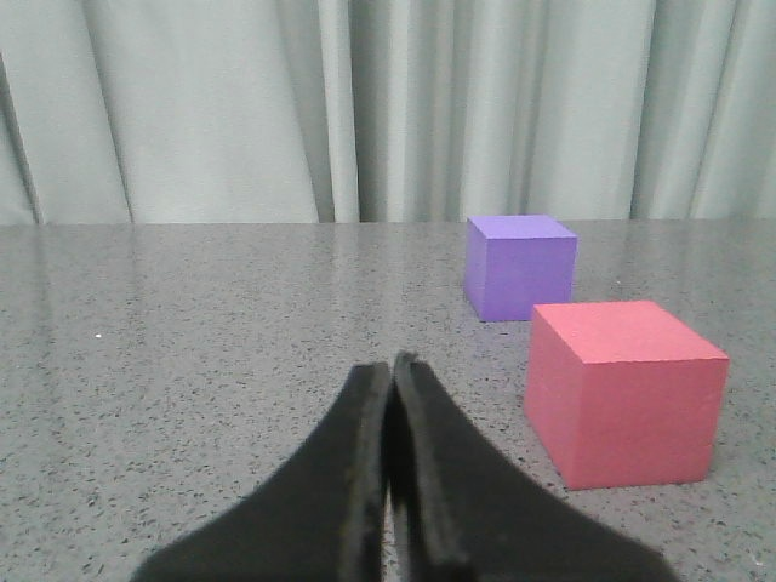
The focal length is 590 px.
(1) If a background remover erased everything farther away than the nearer of the purple cube near x=521, y=257 and the pinkish-red block near x=623, y=393, would the purple cube near x=521, y=257 be erased?
Solution: yes
(2) Counting pixel columns from the left edge, does the pinkish-red block near x=623, y=393 come after the middle column?
Solution: yes
(3) Suppose a toy car drives from the purple cube near x=521, y=257 straight to the photo's right side. Does it have to cross the middle of the photo?
Solution: no
(4) Using screen coordinates where y increases downward, is the dy needed to move a cursor from the purple cube near x=521, y=257 to the pinkish-red block near x=623, y=393 negative or positive?
Solution: positive
